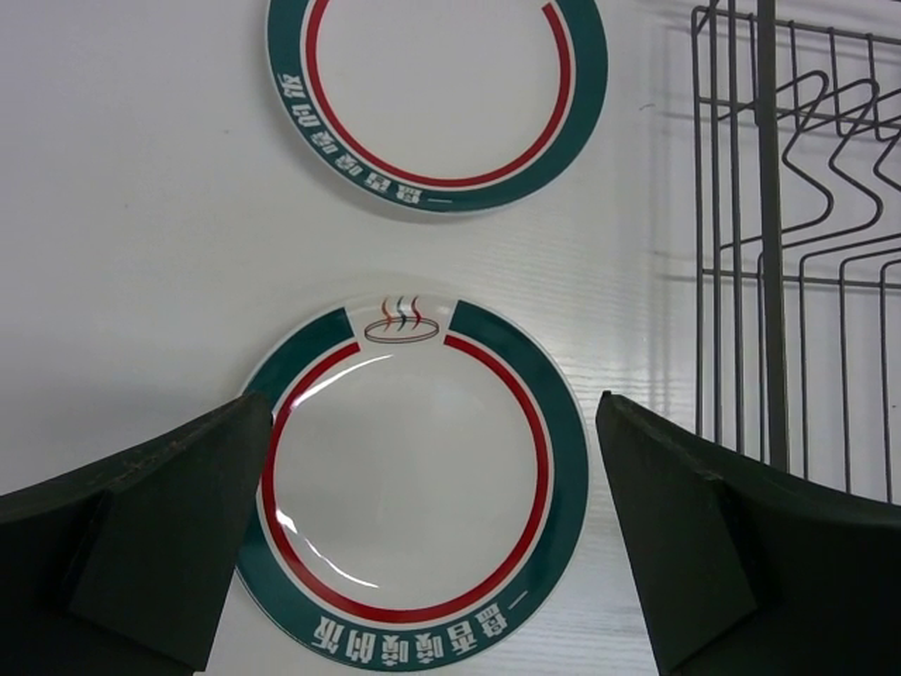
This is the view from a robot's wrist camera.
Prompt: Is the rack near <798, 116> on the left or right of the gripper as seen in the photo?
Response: right

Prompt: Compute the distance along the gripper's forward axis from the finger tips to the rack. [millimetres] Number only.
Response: 269

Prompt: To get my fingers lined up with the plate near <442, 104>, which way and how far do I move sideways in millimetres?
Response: 1 right

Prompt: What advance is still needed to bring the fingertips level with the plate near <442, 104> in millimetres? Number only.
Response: 235

